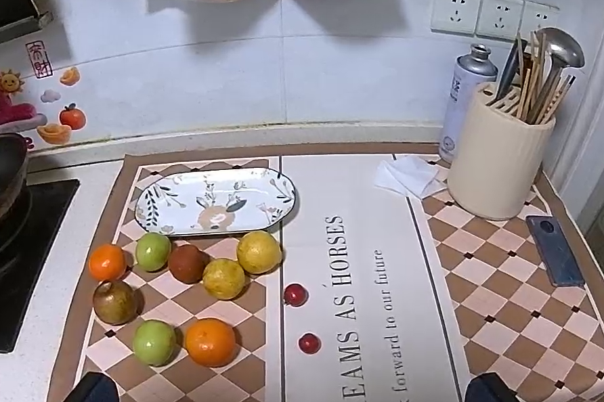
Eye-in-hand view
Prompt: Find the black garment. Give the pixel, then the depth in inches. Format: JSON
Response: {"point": null, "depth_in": null}

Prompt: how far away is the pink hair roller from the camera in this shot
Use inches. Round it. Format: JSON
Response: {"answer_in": null}

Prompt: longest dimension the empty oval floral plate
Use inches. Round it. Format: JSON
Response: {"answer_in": 11}

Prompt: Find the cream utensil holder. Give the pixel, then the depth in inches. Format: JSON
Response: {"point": [501, 162], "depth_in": 23}

